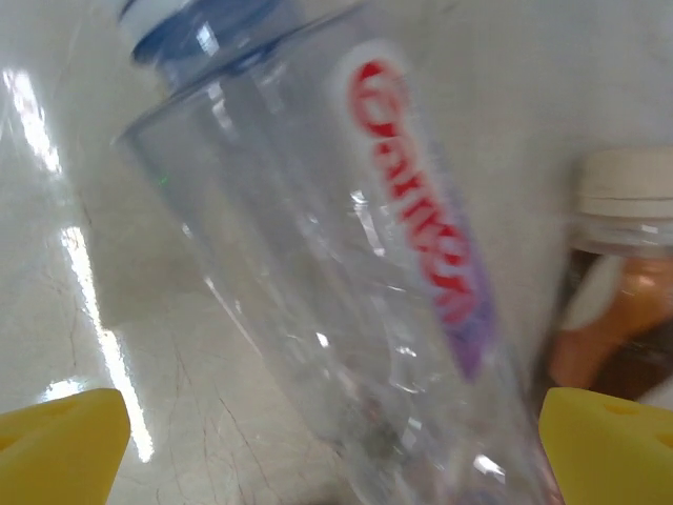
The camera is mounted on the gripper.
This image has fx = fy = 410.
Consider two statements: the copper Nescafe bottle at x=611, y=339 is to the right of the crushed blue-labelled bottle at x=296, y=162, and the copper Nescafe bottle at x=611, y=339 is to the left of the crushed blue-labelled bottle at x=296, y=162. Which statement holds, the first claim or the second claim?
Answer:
The first claim.
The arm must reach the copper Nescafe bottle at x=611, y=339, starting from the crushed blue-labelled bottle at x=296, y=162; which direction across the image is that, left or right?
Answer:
Right.
